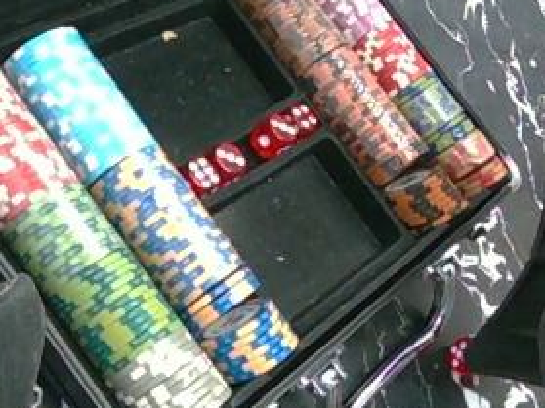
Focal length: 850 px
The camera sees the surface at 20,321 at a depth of 14 centimeters.
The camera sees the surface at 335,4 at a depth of 48 centimeters.
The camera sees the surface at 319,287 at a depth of 44 centimeters.
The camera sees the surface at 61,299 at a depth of 34 centimeters.
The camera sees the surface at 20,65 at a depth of 37 centimeters.
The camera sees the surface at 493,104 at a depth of 58 centimeters.
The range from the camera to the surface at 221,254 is 37 centimeters.
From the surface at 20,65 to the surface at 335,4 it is 19 centimeters.
